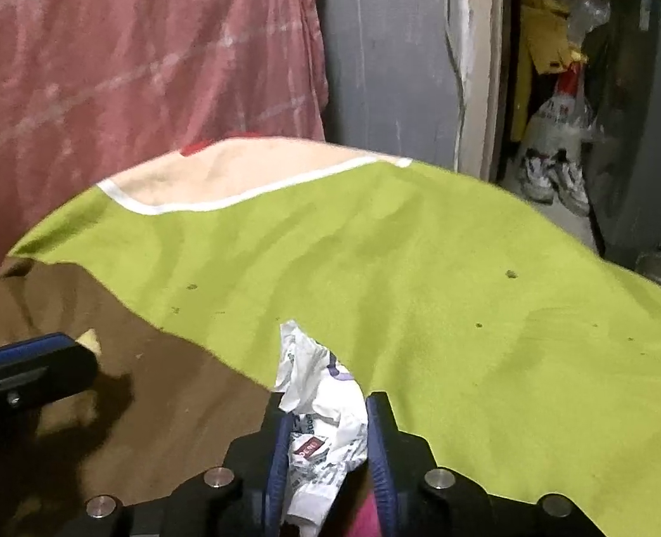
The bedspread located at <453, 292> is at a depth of 17 centimetres.
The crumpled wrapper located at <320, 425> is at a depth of 11 centimetres.
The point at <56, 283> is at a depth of 20 centimetres.
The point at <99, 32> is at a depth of 24 centimetres.
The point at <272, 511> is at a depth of 7 centimetres.
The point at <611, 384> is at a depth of 12 centimetres.
